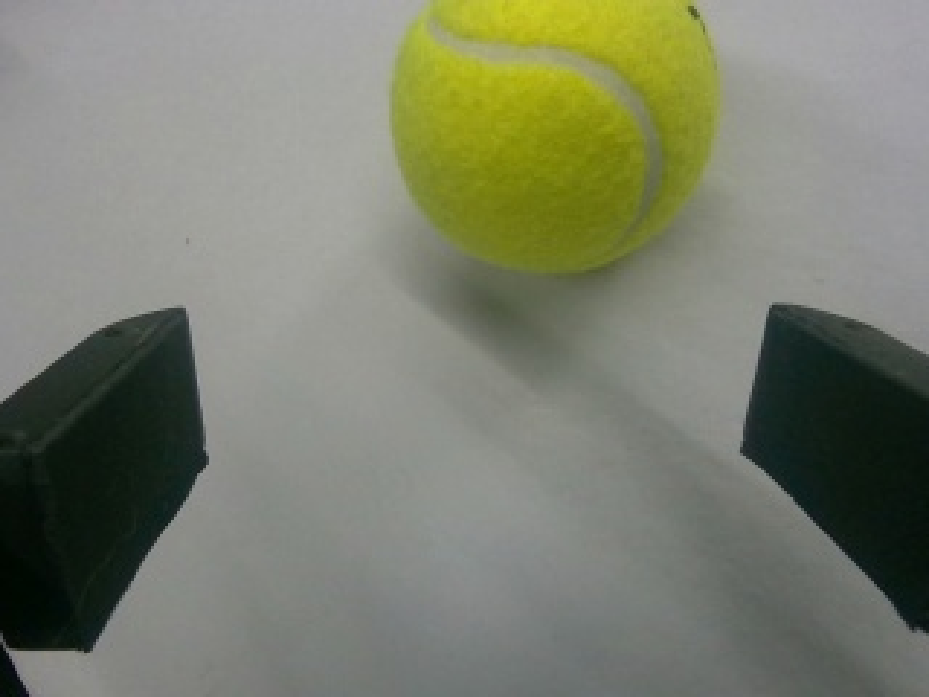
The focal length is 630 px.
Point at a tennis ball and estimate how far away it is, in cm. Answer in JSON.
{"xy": [555, 94], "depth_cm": 10.1}
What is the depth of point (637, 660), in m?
0.117
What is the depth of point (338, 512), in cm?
14.8
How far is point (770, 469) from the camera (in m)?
0.091
